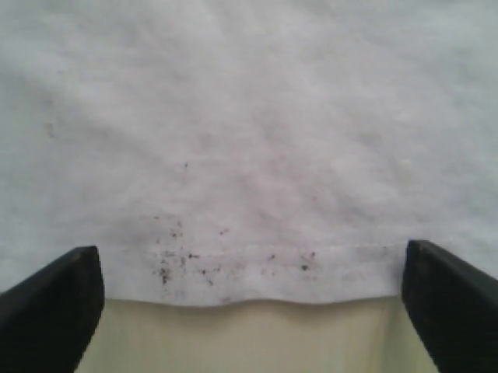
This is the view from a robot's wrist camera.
In this image, the depth of the speckled hem at column 233, row 272 is roughly thirteen centimetres.
